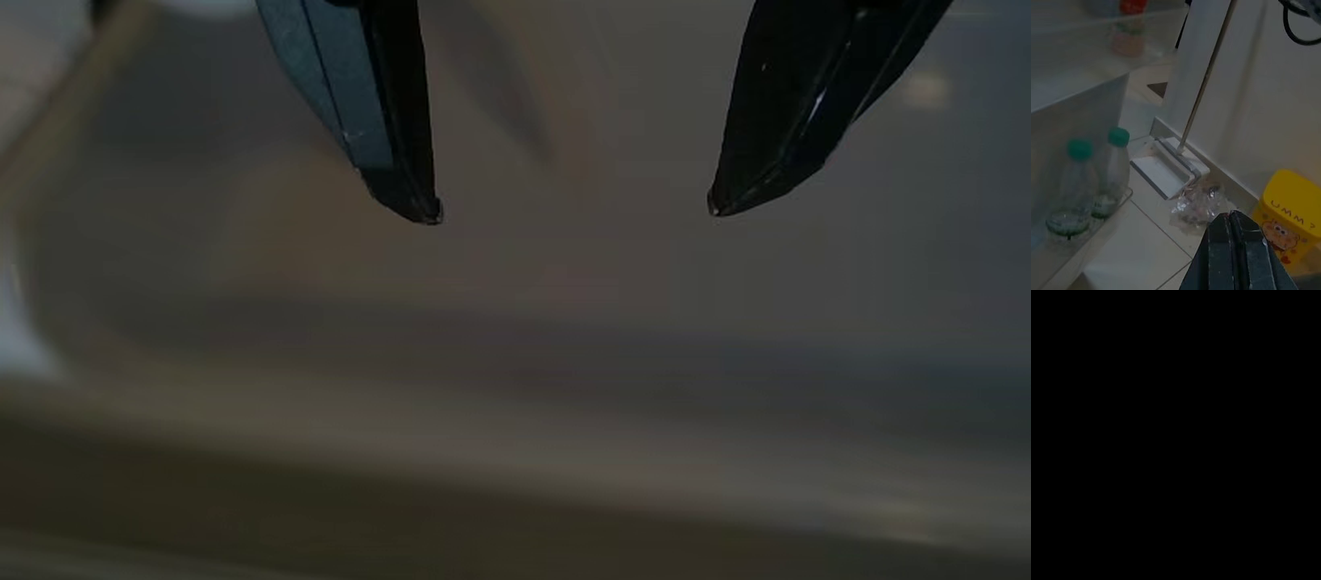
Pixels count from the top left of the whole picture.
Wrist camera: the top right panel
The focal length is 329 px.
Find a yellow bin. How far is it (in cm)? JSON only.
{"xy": [1298, 212], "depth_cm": 88.8}
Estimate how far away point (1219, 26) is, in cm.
91.5
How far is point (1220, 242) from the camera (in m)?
0.082
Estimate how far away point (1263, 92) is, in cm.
93.8
